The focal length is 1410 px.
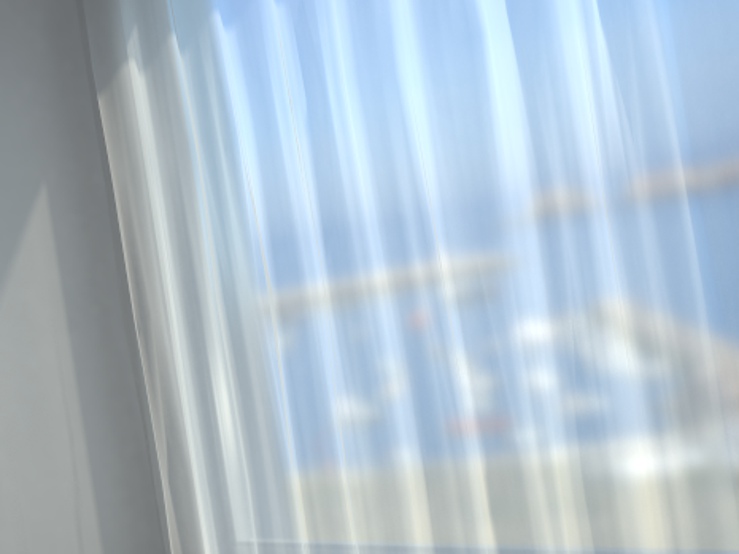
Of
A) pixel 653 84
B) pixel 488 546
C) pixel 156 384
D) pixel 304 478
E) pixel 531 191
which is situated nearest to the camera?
pixel 653 84

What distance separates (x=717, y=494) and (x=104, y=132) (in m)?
3.14

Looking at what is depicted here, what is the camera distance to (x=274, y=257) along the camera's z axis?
488 cm

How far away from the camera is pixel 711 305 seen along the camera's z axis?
352cm

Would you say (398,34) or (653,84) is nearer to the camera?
(653,84)

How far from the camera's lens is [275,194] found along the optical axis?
16.0 feet

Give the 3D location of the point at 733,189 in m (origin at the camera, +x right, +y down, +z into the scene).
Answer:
(0.86, -0.21, 3.38)

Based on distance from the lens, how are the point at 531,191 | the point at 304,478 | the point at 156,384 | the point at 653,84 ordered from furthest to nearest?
the point at 156,384, the point at 304,478, the point at 531,191, the point at 653,84

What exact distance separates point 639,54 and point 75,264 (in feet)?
9.75

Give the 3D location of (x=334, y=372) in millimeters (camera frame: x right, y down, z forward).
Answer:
(-117, 319, 4699)

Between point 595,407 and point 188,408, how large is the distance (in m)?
2.16

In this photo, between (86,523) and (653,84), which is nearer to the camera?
(653,84)

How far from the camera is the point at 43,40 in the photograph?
591cm

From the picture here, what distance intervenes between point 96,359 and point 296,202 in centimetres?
147

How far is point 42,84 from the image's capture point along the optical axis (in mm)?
5875

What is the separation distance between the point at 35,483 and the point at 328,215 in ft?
6.10

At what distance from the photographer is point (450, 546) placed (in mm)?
4331

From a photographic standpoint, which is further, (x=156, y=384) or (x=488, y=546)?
(x=156, y=384)

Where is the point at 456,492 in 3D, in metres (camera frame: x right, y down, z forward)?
(0.27, 0.67, 4.32)

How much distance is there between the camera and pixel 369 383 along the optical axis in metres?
4.60

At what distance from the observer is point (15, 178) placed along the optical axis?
226 inches

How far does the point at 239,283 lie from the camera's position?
202 inches

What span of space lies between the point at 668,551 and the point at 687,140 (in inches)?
41.3
